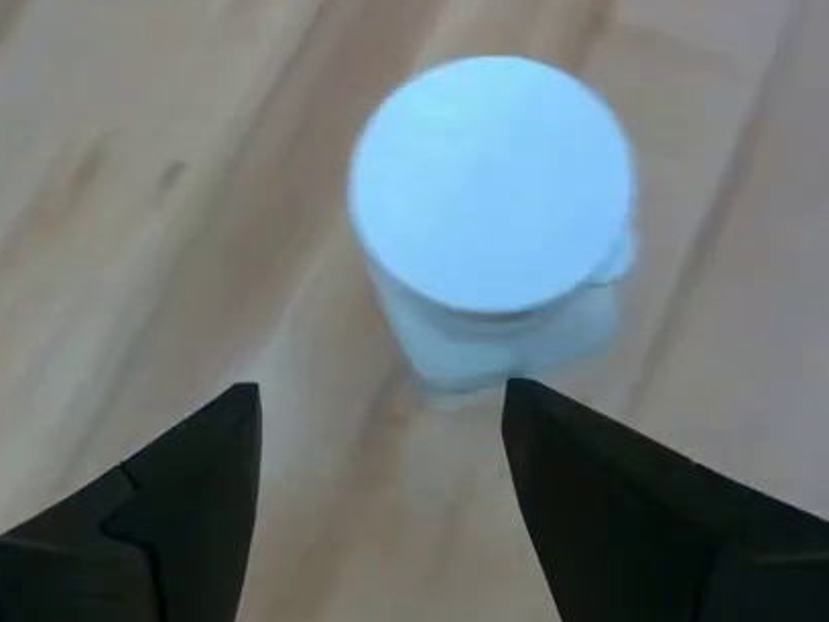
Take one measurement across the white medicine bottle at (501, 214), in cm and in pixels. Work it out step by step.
Real span: about 3.8 cm
Opposite edges: (370, 264), (631, 166)
Span in the image = sqrt((631 - 370)^2 + (264 - 166)^2) = 279 px
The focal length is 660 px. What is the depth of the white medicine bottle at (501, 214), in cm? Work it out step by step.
Depth = focal length * real span / span in the image = 660 * 3.8 / 279 = 9.0 cm
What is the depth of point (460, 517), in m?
0.159
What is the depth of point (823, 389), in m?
0.153
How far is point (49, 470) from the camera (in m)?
0.178
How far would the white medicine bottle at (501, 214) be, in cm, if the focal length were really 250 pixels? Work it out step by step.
Depth = focal length * real span / span in the image = 250 * 3.8 / 279 = 3.4 cm
